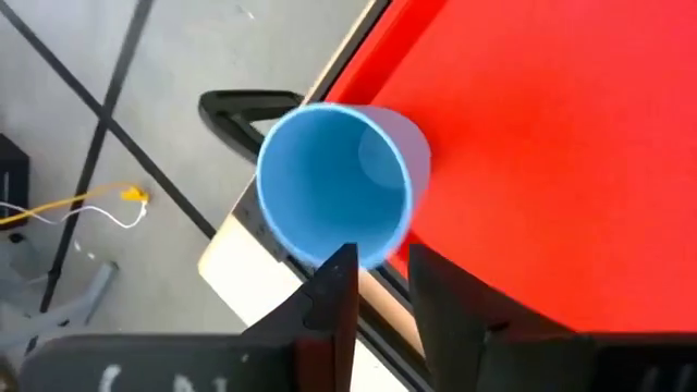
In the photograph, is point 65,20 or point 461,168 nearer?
point 461,168

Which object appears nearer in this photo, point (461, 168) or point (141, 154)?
point (461, 168)

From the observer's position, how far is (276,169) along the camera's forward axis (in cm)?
19.5

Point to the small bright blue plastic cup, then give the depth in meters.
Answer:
(334,182), 0.243 meters

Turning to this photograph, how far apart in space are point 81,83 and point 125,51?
0.39 metres

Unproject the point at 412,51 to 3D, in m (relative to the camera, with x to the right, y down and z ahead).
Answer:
(0.040, -0.096, 0.229)

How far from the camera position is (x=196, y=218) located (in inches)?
63.77

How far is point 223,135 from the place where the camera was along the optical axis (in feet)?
0.86

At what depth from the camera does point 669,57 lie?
0.590 feet

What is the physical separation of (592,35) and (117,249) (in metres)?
2.31

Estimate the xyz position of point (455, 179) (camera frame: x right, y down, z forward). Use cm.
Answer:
(7.1, -1.4, 24.1)

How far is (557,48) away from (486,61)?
38 millimetres

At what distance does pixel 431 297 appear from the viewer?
0.08 m

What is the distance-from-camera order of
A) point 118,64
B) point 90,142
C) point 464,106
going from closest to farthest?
point 464,106, point 118,64, point 90,142

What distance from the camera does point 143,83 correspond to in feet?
5.02

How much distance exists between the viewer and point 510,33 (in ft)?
0.67

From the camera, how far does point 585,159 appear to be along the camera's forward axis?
20.7 cm

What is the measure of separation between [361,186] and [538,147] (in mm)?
118
